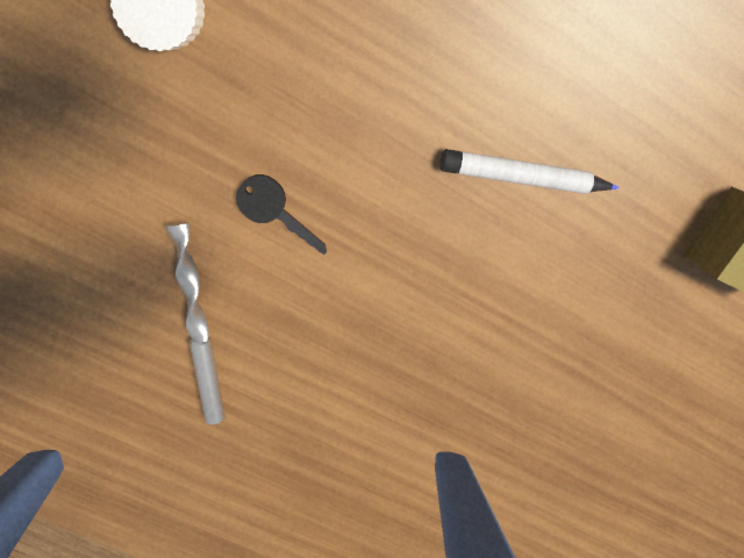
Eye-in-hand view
In the wrist camera, up or down from the end effector centerline, how far is the cap?
Jog 8.0 cm up.

To line the hand up with the pen, how far left or right, and how far up or down?
9.5 cm right and 1.4 cm up to line up with the pen.

Give the depth of the pen relative to the camera.
Close to 27.8 cm.

I need to line up with the cap. How far sideways?
About 6.6 cm left.

How long is a straight line from the fingertips to the key?
I estimate 19.1 cm.

